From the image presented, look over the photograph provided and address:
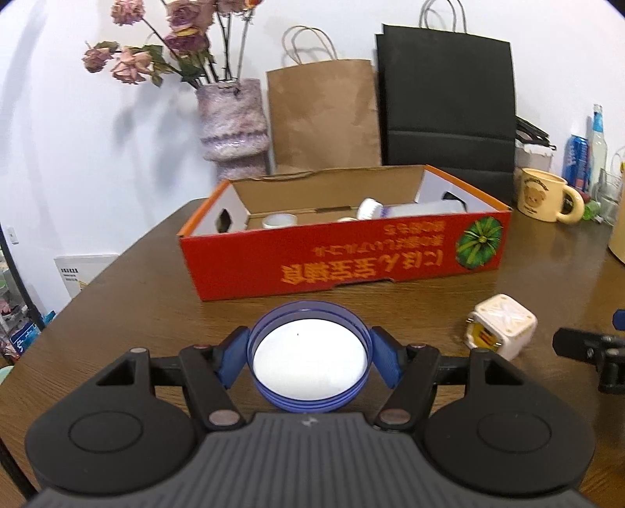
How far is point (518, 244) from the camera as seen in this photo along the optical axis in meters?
0.33

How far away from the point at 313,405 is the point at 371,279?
0.549 ft

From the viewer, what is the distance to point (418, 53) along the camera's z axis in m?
0.38

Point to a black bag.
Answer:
(445, 102)

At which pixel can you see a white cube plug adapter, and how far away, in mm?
(501, 326), 162 mm

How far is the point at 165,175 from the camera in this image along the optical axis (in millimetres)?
644

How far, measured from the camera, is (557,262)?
0.28 m

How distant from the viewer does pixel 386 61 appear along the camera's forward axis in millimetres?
392

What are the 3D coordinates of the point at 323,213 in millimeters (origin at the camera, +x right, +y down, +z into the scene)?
(20, -74, 456)

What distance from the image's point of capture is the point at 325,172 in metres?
0.44

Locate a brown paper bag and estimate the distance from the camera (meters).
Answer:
[324, 117], 0.489 meters

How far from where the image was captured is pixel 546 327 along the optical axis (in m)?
0.19

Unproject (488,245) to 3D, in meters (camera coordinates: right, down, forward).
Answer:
(0.183, -0.016, 0.261)

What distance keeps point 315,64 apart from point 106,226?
74.7cm

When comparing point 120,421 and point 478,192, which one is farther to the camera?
point 478,192

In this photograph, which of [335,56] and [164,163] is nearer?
[335,56]

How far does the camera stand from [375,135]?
0.49 m

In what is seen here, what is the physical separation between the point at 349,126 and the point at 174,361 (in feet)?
1.63

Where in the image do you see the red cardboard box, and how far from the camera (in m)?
(343, 260), 0.257 m

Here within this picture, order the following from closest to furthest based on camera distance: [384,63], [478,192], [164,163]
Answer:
[478,192] → [384,63] → [164,163]

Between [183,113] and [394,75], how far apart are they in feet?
1.53
